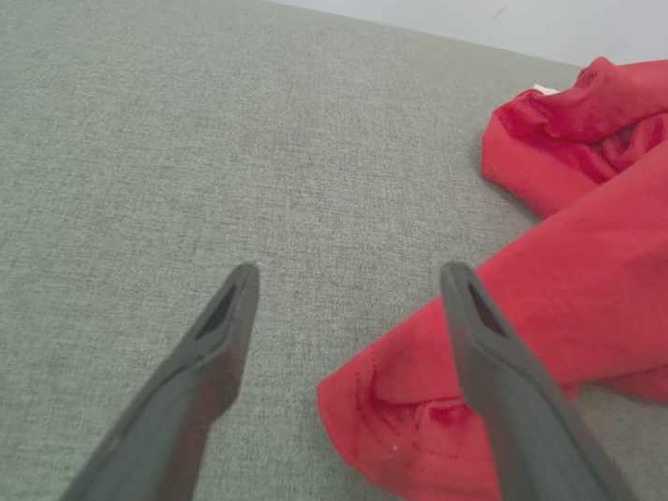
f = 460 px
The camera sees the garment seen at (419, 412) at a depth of 5.4 inches.
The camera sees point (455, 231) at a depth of 8.1 inches.
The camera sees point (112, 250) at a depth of 6.6 inches.
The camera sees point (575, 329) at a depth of 5.8 inches.
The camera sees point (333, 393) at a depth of 5.5 inches.
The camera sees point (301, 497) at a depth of 5.2 inches.
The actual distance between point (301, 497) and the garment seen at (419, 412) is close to 1.7 inches.
